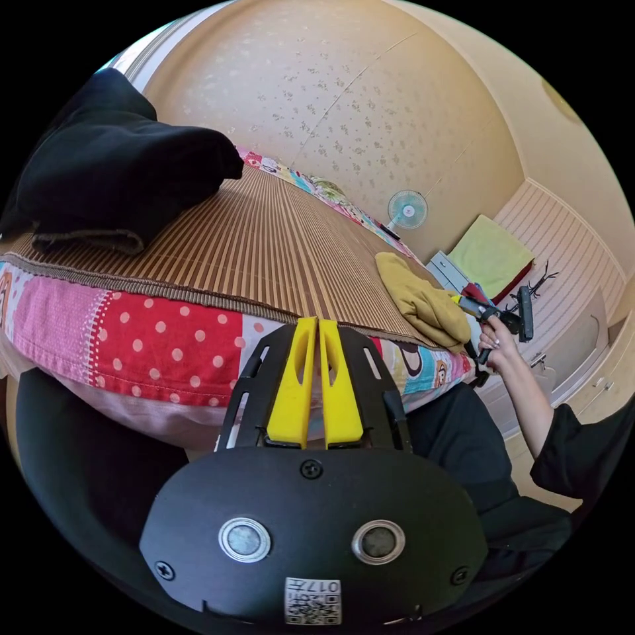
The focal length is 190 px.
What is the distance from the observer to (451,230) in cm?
173.5

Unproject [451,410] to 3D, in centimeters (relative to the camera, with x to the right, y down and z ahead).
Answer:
(30.9, 20.6, 34.4)

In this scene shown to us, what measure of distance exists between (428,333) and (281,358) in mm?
331

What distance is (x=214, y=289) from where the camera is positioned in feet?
0.461

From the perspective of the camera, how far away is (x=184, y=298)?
120 millimetres

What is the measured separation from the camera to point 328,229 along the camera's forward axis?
46.8cm

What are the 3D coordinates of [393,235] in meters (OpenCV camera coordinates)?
(0.628, -0.739, 1.419)

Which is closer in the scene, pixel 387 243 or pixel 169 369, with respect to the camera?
pixel 169 369

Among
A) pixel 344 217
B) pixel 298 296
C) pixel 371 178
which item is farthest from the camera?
pixel 371 178

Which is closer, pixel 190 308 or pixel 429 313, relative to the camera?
pixel 190 308

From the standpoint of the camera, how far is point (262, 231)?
25.9 cm

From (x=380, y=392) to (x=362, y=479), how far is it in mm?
40

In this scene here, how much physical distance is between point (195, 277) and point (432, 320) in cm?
37.1

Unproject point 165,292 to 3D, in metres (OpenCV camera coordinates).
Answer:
(-0.119, -0.023, 0.113)

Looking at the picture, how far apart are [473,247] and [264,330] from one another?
8.384ft

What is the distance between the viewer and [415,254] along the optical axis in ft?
6.348

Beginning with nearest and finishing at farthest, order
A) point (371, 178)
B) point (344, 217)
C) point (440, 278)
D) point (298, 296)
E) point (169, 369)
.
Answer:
point (169, 369)
point (298, 296)
point (344, 217)
point (371, 178)
point (440, 278)

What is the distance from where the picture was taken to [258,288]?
0.172m

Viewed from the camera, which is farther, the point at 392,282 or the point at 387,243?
the point at 387,243

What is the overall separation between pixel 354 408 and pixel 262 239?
246mm

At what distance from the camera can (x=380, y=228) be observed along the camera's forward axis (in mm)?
1375

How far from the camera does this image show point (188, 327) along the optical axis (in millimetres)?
116

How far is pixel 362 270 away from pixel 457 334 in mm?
238
